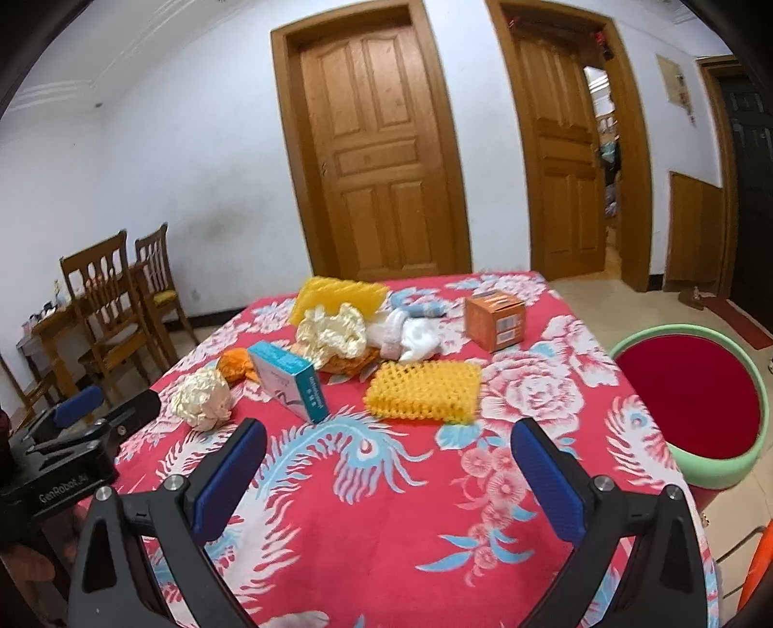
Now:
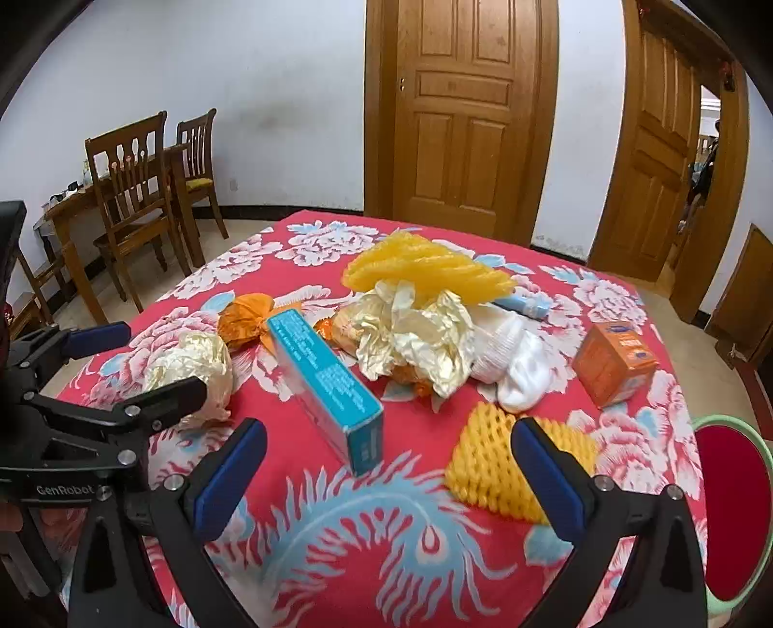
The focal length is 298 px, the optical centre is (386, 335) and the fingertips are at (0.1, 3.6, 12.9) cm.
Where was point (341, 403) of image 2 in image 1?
[290, 366]
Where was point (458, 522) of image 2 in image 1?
[383, 433]
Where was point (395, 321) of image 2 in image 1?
[318, 327]
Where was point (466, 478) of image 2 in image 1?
[375, 398]
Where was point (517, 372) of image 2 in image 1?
[405, 340]
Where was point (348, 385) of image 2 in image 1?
[294, 359]
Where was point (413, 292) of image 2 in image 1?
[323, 307]
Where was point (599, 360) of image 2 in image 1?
[475, 319]
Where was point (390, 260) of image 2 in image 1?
[306, 294]
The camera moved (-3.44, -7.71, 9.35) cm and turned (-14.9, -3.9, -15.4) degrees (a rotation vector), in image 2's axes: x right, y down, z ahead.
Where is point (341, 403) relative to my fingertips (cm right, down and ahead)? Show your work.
Same point in image 1: (290, 366)
Lens distortion: small
With the camera's turn undone = (290, 366) rotated by (14.9, 3.9, 15.4) degrees = (316, 265)
Disparity in y = 265 − 403 = -138 px
Pixels from centre = 265 − 335 = -70 px
Depth = (focal length × move down − pixels from centre × move ahead) / disparity = (298 × (-7.71) − (-70) × 9.35) / (-138) = (-2297.58 − (-654.5)) / (-138) = -1643.08 / (-138) = 11.9 cm
Right of the camera = (x − centre x) × depth / focal length = (341 − 386) × 11.9 / 298 = -1.8 cm
Down from the camera = (y − centre y) × depth / focal length = (403 − 335) × 11.9 / 298 = 2.7 cm
Offset = (right, down, depth) − fingertips = (-1.8, 2.7, 11.9) − (0.1, 3.6, 12.9) = (-1.9, -0.9, -1.0) cm
Is that point where the fingertips would close? maybe
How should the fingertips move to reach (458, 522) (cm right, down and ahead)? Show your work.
Same point in image 1: (383, 433)
Lens distortion: too large to triangulate
Depth ≈ 12.1 cm
Right of the camera ≈ 3.5 cm
Down from the camera ≈ 9.1 cm
Offset = (right, down, depth) − fingertips = (3.5, 9.1, 12.1) − (0.1, 3.6, 12.9) = (3.4, 5.5, -0.8) cm
Is that point where the fingertips would close? no
